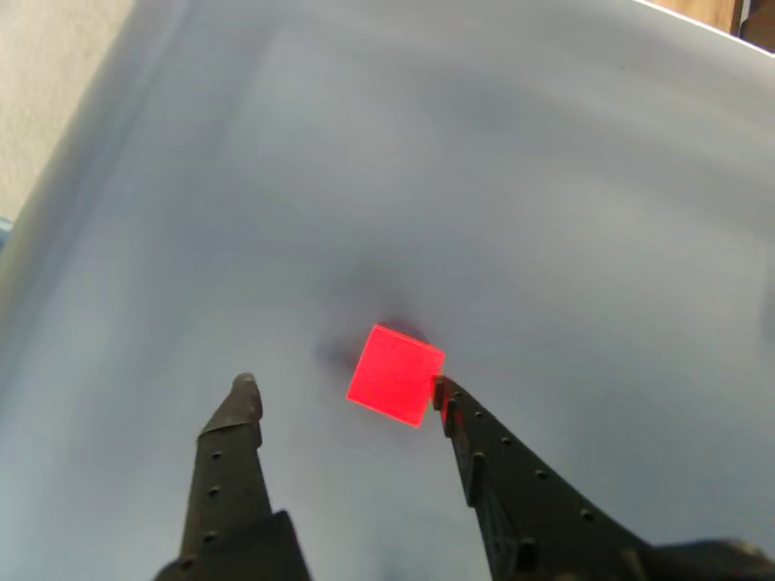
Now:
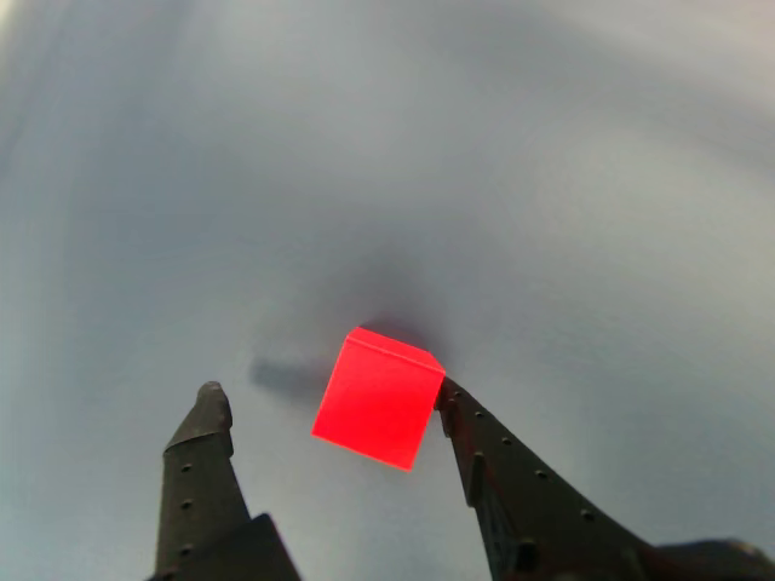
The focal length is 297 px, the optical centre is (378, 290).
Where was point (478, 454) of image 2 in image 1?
on the gripper
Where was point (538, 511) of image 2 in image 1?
on the gripper
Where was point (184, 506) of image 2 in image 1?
on the gripper
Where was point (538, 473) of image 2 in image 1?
on the gripper
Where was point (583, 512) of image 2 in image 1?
on the gripper
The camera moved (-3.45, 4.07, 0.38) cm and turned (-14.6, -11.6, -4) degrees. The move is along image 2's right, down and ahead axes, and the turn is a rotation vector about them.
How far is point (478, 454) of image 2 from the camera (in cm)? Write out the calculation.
Same point in image 1: it moves with the camera, so can't triangulate
Depth ≈ 8.1 cm
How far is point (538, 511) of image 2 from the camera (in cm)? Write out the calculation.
Same point in image 1: it moves with the camera, so can't triangulate
Depth ≈ 6.5 cm
